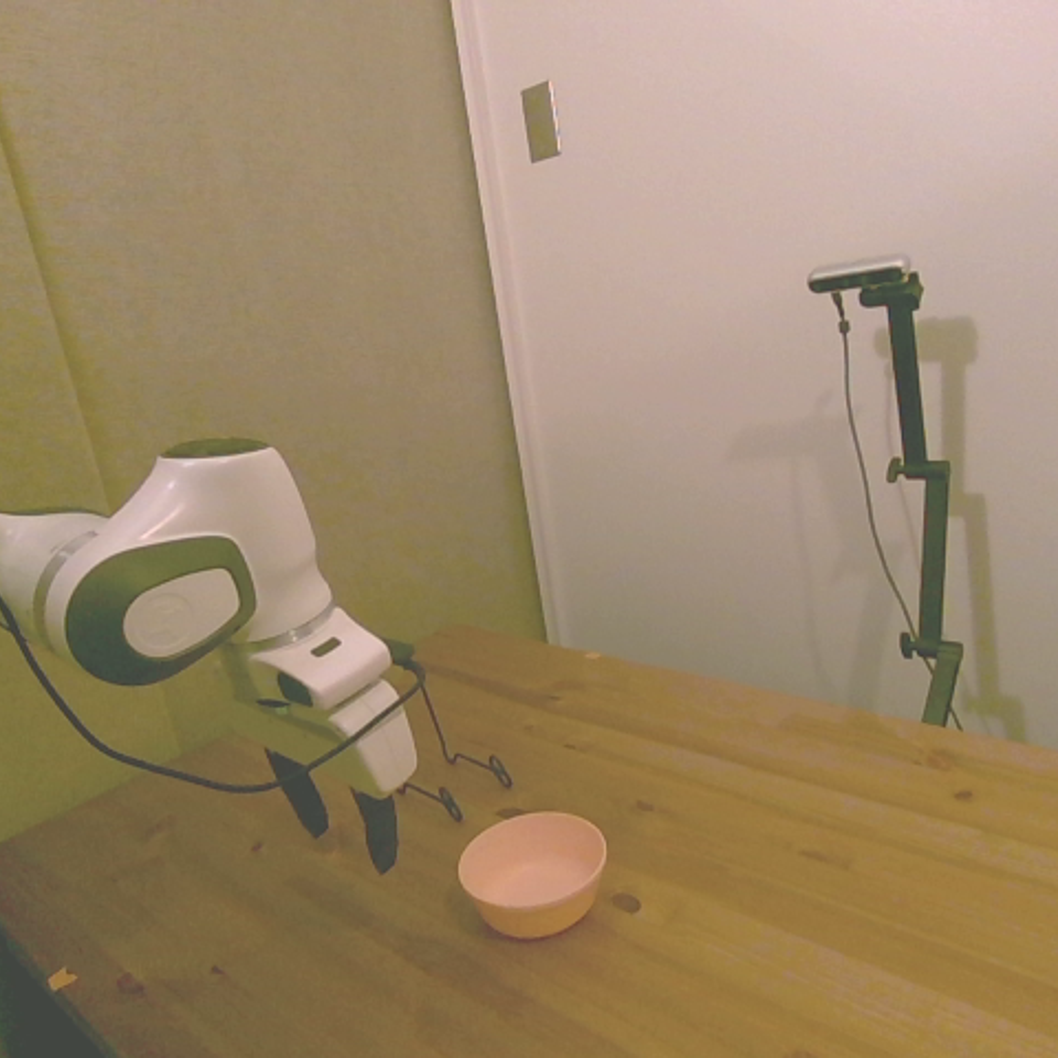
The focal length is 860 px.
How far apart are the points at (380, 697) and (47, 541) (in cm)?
23.3
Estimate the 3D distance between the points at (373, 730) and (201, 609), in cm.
14.1
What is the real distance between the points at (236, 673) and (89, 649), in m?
0.120
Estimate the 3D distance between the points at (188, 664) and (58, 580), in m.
0.088
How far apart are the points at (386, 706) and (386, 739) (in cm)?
2.3
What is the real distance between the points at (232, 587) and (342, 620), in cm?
10.0
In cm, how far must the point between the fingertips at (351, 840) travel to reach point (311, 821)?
4.2
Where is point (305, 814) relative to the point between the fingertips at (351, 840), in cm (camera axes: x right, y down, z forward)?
-4.1, -1.9, 0.9
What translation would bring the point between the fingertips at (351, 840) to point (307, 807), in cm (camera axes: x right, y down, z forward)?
-3.9, -2.4, 1.0
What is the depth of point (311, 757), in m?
0.644
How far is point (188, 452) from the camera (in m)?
0.551
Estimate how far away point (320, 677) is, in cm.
57.3
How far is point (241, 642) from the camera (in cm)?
58.8
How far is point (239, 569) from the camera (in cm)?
54.3
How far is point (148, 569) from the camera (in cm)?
50.2
